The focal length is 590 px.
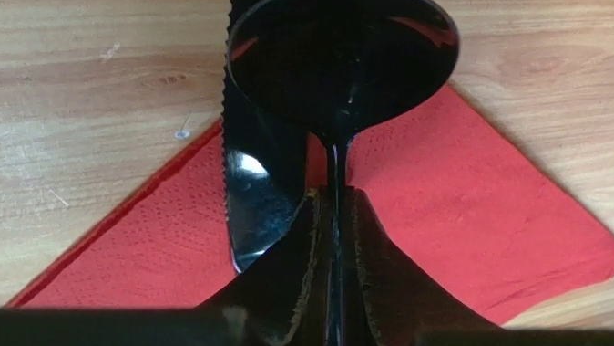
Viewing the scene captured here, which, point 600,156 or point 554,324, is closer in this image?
point 600,156

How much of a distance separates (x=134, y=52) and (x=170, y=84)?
0.01m

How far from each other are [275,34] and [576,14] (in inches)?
2.94

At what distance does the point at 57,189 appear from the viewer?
0.430ft

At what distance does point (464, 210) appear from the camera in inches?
7.06

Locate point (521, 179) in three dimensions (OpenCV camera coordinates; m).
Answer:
(0.064, 0.002, 0.173)

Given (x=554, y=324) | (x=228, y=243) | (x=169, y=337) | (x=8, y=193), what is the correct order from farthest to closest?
(x=554, y=324)
(x=228, y=243)
(x=8, y=193)
(x=169, y=337)

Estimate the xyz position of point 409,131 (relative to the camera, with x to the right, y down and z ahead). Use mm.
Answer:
(25, -10, 143)

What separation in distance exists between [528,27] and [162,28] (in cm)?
8.0

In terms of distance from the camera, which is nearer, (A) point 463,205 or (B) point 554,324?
(A) point 463,205

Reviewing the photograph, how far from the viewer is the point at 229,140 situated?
0.13m

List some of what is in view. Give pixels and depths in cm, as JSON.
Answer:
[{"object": "slippery-looking spoon", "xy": [344, 53], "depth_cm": 10.4}, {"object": "floppy paper napkin", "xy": [495, 204], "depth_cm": 18.1}]

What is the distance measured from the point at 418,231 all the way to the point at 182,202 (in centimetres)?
7.6

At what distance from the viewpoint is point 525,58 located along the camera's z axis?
0.454 feet

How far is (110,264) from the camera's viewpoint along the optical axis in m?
0.15

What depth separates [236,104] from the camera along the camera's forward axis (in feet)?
0.40

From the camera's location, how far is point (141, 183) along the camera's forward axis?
0.448ft

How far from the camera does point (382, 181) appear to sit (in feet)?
0.52
